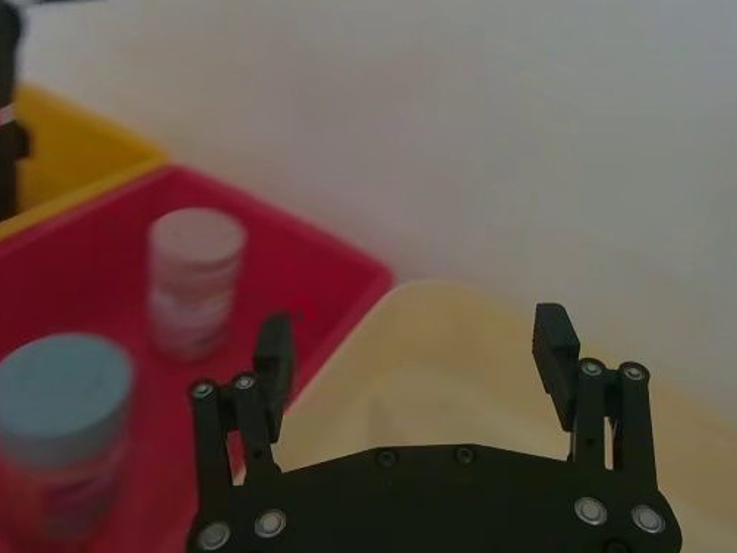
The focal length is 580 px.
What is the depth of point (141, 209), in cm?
36.6
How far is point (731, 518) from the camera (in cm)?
33.7
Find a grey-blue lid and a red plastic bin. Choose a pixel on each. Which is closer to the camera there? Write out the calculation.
Grey-blue lid: at (57, 398), depth ≈ 21.1 cm
Red plastic bin: at (73, 273), depth ≈ 33.3 cm
Comparison: 21.1 < 33.3
Answer: grey-blue lid
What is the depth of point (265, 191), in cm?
46.9
